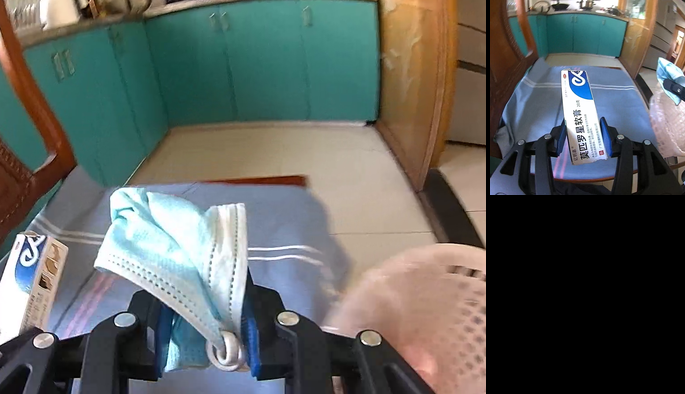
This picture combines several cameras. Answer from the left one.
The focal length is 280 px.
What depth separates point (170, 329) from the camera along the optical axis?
83 millimetres

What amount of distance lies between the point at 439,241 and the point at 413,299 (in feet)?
2.535

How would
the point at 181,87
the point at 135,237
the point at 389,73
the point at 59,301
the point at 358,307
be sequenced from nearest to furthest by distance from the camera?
the point at 135,237, the point at 358,307, the point at 59,301, the point at 389,73, the point at 181,87

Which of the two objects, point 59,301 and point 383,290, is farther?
point 59,301

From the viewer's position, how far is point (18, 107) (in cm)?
55.7

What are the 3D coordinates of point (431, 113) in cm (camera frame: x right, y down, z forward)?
(72.8, -31.2, 83.1)

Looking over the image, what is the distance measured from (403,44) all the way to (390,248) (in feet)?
2.964

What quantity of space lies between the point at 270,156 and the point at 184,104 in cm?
65.0

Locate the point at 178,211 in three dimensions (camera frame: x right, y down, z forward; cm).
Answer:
(-2.5, 0.6, 10.4)

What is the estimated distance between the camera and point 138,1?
1.311 metres

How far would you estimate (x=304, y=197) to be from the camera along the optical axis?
367 mm

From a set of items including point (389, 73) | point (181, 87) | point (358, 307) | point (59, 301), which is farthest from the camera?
point (181, 87)

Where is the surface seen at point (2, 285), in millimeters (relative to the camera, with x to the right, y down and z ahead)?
(-160, 62, 125)

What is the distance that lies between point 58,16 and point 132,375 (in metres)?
1.210

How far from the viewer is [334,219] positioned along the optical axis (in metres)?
0.982

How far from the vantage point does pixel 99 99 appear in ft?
3.167

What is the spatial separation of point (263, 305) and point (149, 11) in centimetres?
163.5

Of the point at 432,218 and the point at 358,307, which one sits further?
the point at 432,218

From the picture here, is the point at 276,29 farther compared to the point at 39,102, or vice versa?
the point at 276,29

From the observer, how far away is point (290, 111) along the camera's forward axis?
1.540 meters

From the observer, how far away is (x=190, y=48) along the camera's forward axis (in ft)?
4.415

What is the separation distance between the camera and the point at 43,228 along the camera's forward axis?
1.179ft

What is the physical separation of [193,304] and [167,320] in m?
0.012
